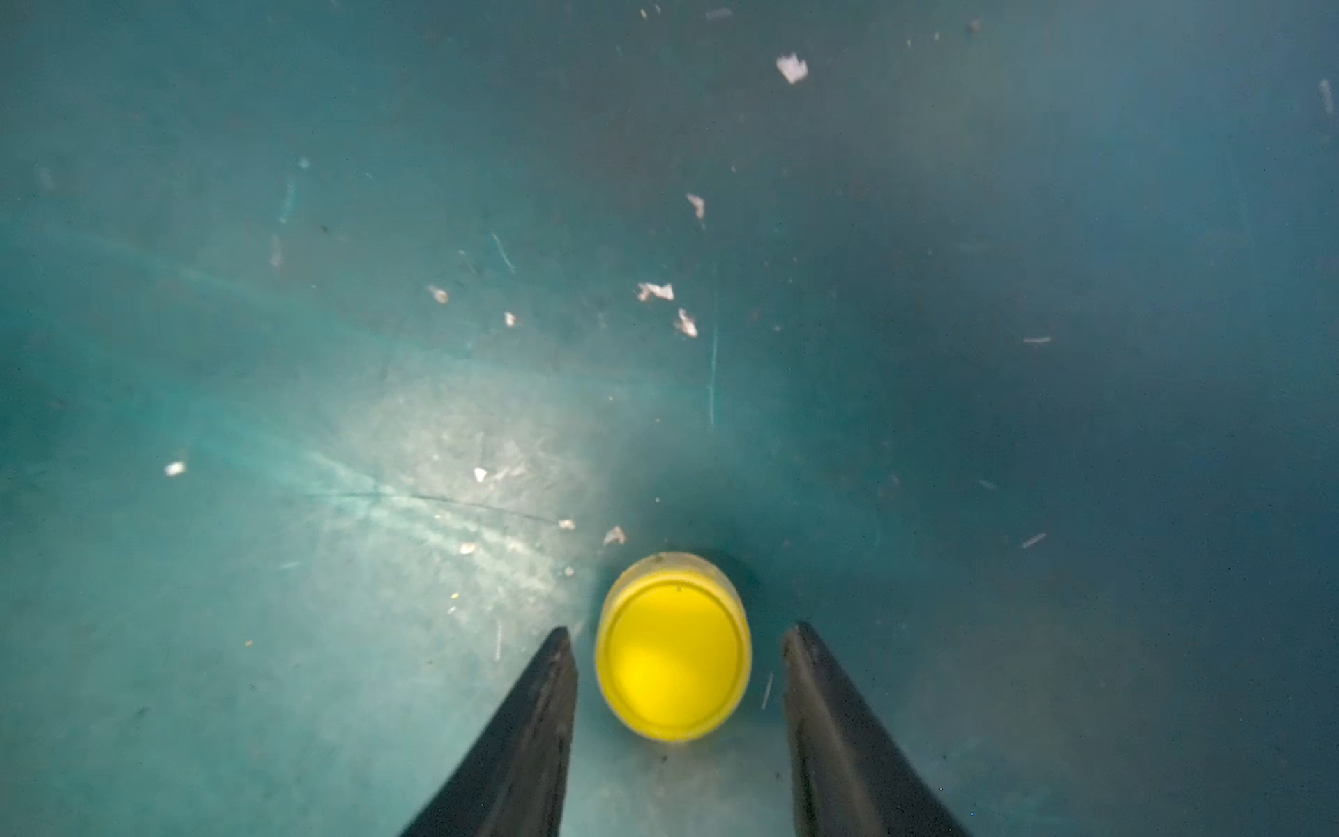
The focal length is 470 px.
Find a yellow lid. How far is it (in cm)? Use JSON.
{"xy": [671, 647], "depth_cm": 9.5}
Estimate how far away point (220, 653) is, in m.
0.107
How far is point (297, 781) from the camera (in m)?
0.106
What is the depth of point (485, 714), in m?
0.107
